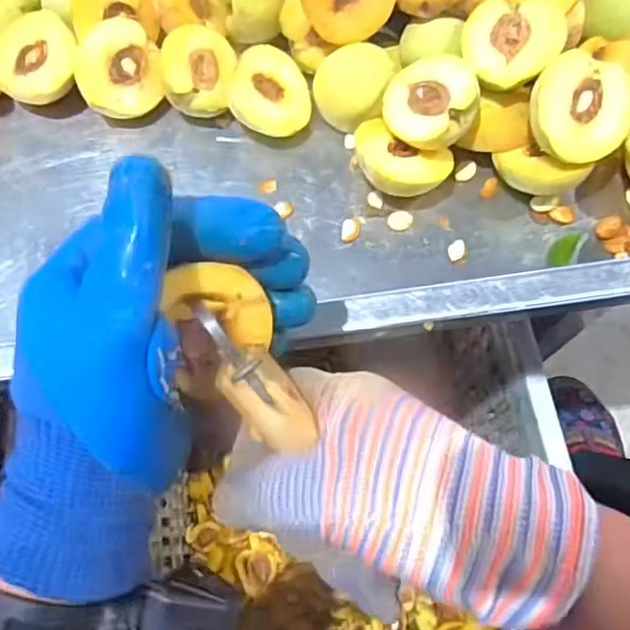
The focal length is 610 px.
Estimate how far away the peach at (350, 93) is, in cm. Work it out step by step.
Edges: (372, 43), (335, 129)
Real size ≈ 6.3 cm
Size in pixels = sqrt((372 - 335)^2 + (129 - 43)^2) = 94 px
Distance = focal length * real size / size in pixels = 610 * 6.3 / 94 = 40.9 cm
